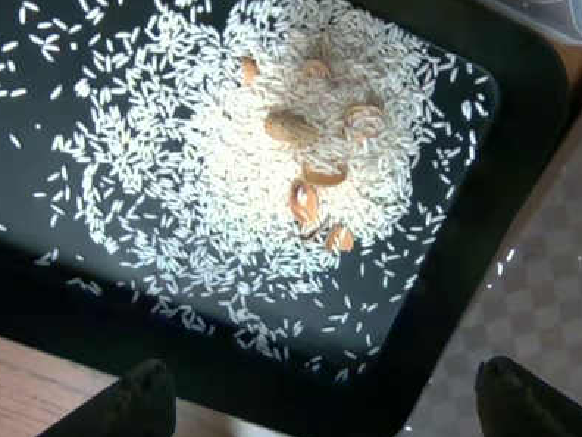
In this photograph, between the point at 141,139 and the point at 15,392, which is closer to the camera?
the point at 141,139

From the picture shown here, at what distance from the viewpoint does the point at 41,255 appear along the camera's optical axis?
0.748 feet

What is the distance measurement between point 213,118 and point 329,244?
3.03 inches

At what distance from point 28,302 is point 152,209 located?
68 millimetres

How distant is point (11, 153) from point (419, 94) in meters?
0.182

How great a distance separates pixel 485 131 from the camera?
21.1 centimetres

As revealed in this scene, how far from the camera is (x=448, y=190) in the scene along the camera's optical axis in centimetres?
21.8

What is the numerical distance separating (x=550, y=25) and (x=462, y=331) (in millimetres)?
147

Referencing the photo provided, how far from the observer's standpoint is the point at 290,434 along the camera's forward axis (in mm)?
200

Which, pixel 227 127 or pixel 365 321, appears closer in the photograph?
pixel 227 127

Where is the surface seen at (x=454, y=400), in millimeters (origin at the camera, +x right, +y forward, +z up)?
(85, 243, -95)

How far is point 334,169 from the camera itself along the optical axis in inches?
8.19

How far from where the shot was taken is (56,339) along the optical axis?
206mm

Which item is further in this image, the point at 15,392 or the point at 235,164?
the point at 15,392

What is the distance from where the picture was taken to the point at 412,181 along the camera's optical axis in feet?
0.710

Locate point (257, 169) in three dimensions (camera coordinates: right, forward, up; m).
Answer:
(-0.014, 0.213, 0.021)

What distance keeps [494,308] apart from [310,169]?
0.378 feet

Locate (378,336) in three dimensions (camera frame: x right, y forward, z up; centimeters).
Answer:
(4.4, 23.5, -5.8)

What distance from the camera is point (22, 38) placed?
20.6 centimetres

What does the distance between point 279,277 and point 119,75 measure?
0.114 metres

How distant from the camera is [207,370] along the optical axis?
222mm
